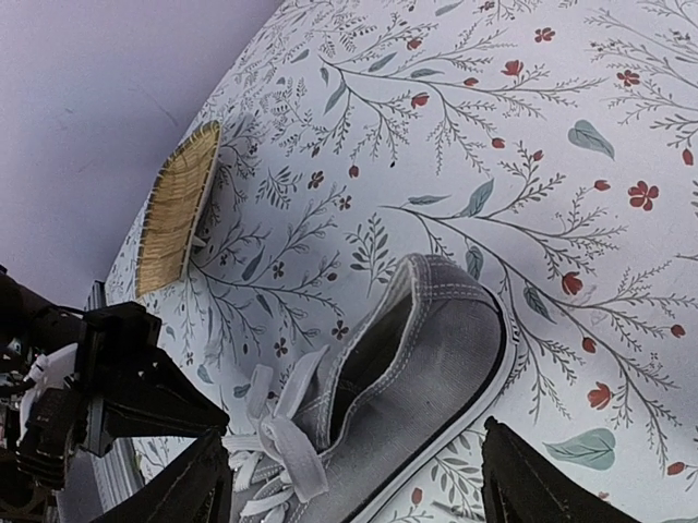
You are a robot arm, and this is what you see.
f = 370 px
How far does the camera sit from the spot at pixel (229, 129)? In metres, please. 0.447
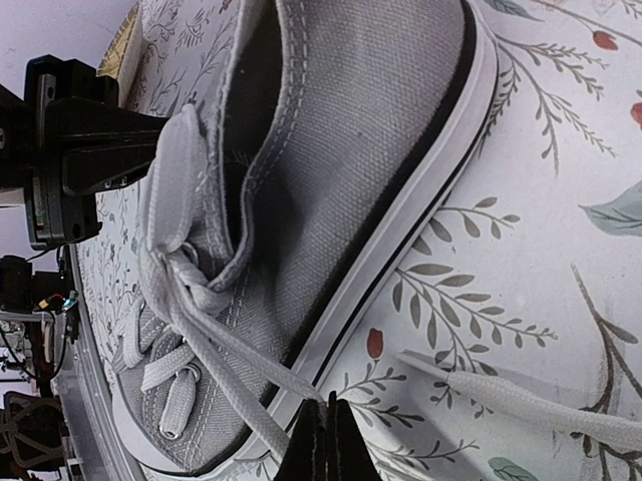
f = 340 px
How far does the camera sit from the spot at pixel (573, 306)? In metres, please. 0.067
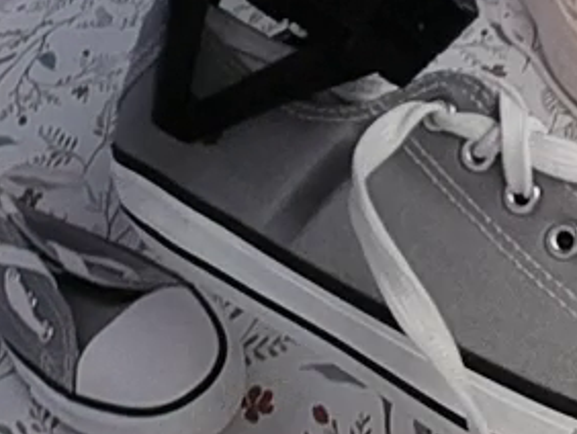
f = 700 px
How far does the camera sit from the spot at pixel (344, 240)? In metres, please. 0.190
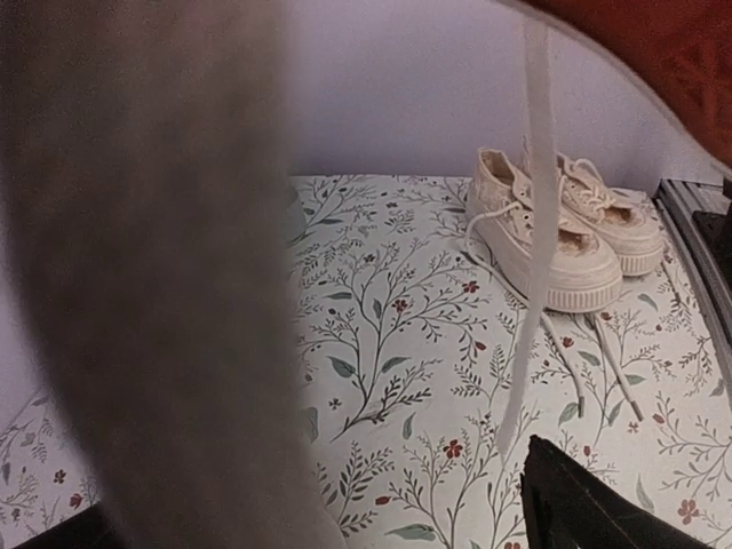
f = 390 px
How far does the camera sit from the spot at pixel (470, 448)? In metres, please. 0.253
